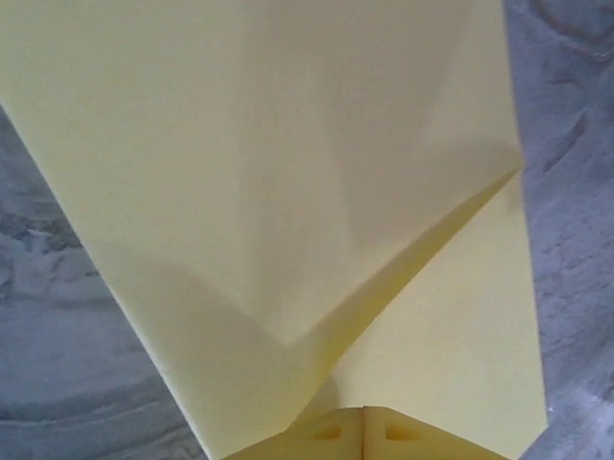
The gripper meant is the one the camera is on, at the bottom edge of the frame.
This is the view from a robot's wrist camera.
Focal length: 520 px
[INFO] TCP correction for the paper @ x=262, y=118: 16 millimetres to the left, then 55 millimetres up.
